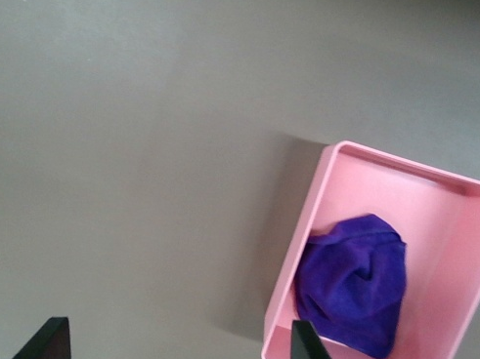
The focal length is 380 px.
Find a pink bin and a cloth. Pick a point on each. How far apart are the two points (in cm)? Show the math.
Pink bin: pixel (456, 220), depth ≈ 56.7 cm
Cloth: pixel (351, 279), depth ≈ 55.1 cm
Gap across the image ≈ 18.5 cm
Depth gap = 56.7 - 55.1 = 1.6 cm
Straight-line distance = √(gap across the image² + depth gap²) = √(18.5² + 1.6²) = 18.6 cm
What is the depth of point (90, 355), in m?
0.655
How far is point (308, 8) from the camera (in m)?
0.532
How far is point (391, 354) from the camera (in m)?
0.609
